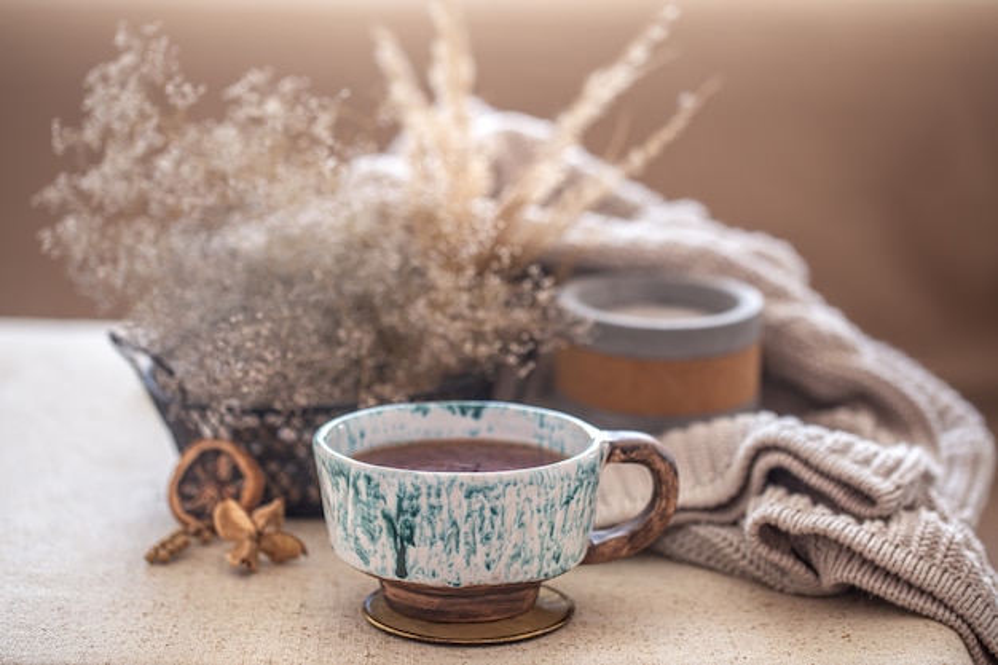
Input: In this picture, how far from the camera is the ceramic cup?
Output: 80 cm
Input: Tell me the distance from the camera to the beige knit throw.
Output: 91 cm
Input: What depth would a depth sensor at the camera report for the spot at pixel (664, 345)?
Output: 101 cm
